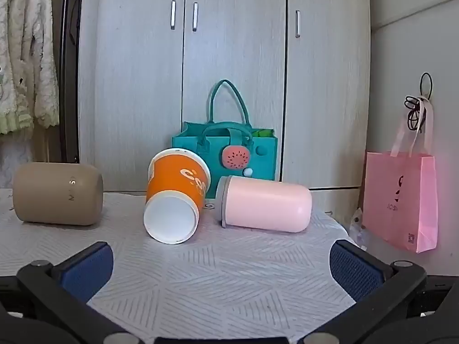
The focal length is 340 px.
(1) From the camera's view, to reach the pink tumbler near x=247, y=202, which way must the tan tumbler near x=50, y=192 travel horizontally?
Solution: Right.
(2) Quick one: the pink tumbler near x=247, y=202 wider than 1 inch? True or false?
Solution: True.
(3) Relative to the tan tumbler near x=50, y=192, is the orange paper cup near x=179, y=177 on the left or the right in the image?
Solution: Right.
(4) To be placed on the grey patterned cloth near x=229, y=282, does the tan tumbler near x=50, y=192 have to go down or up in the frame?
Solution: Down.
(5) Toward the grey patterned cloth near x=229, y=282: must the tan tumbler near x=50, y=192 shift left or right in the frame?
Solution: Right.
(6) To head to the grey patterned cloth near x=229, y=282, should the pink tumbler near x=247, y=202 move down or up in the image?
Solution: Down.
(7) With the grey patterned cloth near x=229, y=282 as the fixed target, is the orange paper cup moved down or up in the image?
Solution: Down.
